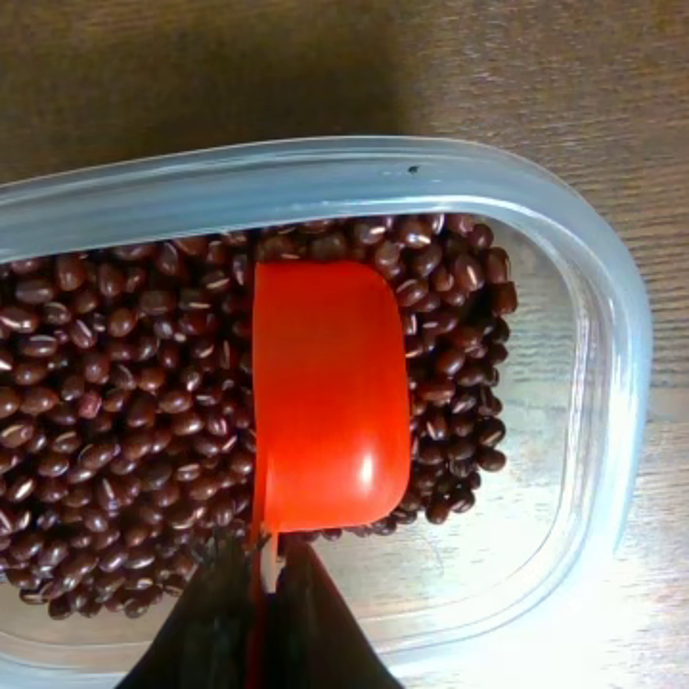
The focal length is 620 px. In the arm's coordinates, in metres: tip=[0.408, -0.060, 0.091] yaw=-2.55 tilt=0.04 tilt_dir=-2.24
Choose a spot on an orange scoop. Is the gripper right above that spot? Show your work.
Orange scoop: at (328, 362)
Where the gripper would land: (265, 488)
Gap right in the picture ~ 0.012 m
Gap up in the picture ~ 0.021 m
Picture right, in the arm's axes = (cos(yaw), sin(yaw)) = (cos(-2.55), sin(-2.55)) = (-0.830, -0.558)
Picture up, in the arm's axes = (-sin(yaw), cos(yaw)) = (0.558, -0.830)
Move = gap right * picture right + gap up * picture up = 0.012 * (-0.830, -0.558) + 0.021 * (0.558, -0.830) = (0.002, -0.024) m
New position = tip + move = (0.408, -0.060) + (0.002, -0.024) = (0.410, -0.084) m
Distance to move = sqrt(0.002**2 + (-0.024)**2) = 0.024 m
Lined up (within 0.02 m)? 0.024 >= 0.02, so no
